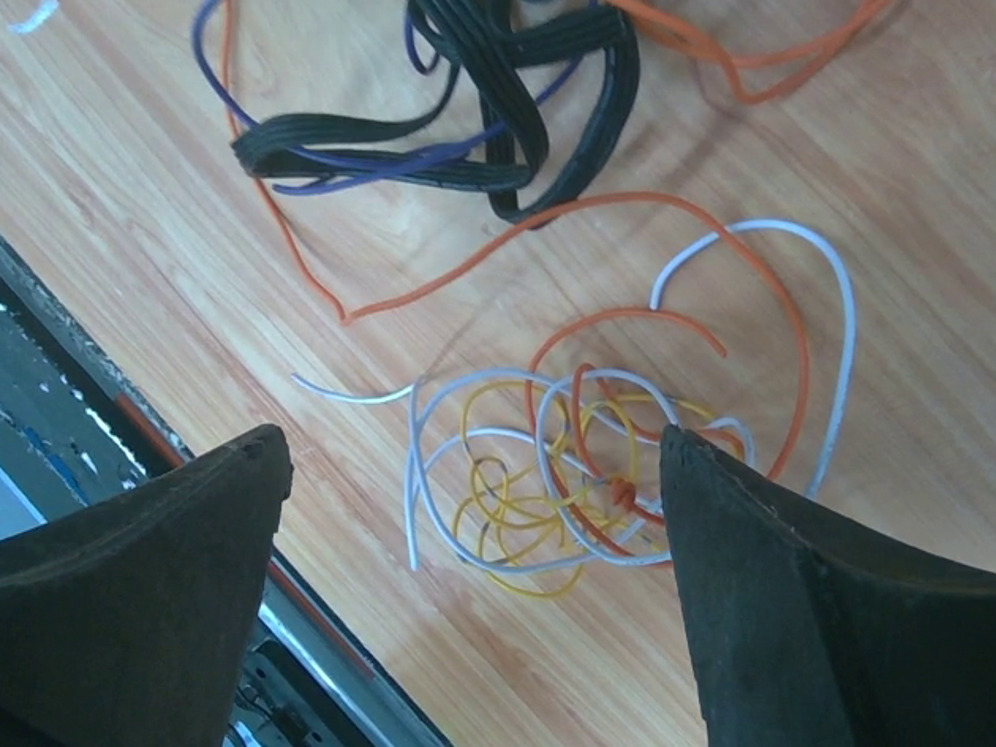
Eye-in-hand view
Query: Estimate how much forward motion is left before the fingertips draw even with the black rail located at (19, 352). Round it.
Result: 0.14 metres
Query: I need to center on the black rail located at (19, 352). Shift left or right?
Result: left
